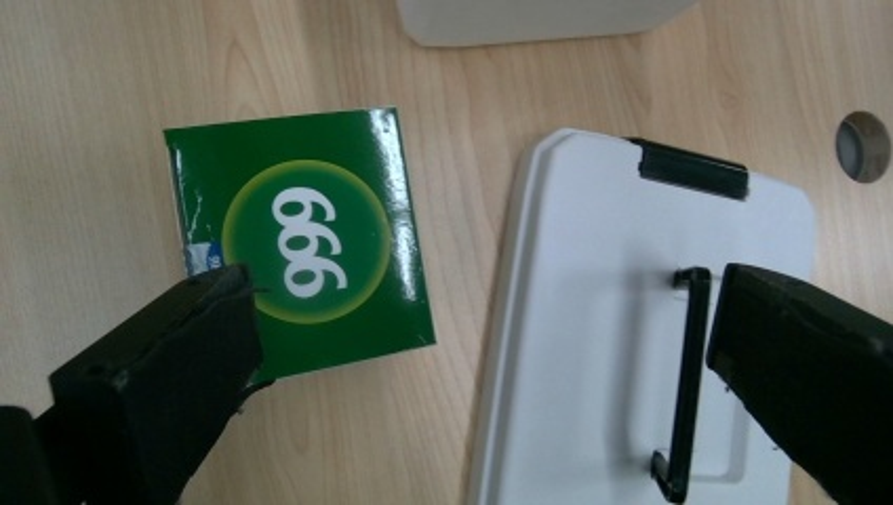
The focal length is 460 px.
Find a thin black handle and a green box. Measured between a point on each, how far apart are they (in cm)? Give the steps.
Thin black handle: pixel (670, 468), depth ≈ 19.7 cm
Green box: pixel (293, 186), depth ≈ 15.1 cm
Gap across the image ≈ 18.8 cm
Depth gap = 19.7 − 15.1 = 4.6 cm
Distance = √(gap across the image² + depth gap²) = √(18.8² + 4.6²) = 19.4 cm
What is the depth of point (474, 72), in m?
0.246
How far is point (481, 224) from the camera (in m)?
0.245
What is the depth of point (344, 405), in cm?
22.6
